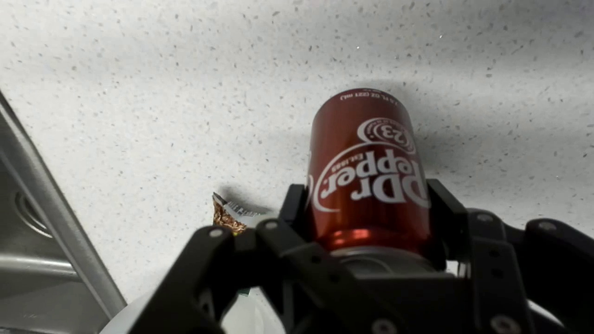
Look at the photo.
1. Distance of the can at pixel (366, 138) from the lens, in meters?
0.154 m
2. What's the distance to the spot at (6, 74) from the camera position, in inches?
10.1 in
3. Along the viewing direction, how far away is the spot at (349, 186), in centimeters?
13.8 cm
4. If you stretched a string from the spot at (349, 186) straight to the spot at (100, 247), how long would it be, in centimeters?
33.7 cm
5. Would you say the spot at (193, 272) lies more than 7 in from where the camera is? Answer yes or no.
No
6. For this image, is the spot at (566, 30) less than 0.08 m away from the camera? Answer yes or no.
No
